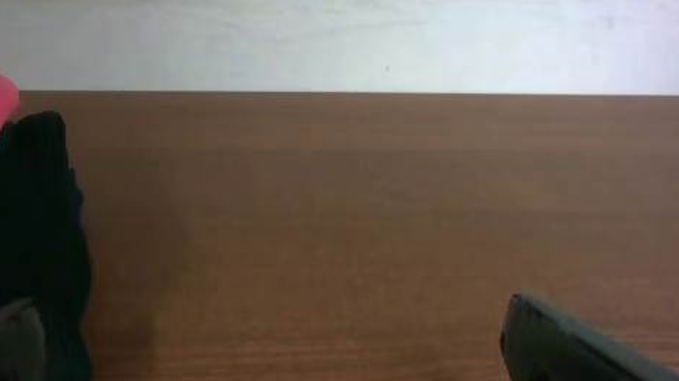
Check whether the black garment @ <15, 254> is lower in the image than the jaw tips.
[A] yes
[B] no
B
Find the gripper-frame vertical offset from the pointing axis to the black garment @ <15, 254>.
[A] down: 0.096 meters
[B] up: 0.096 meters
A
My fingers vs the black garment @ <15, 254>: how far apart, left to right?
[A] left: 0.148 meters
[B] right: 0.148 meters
A
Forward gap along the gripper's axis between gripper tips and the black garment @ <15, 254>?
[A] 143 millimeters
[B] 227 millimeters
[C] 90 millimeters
A
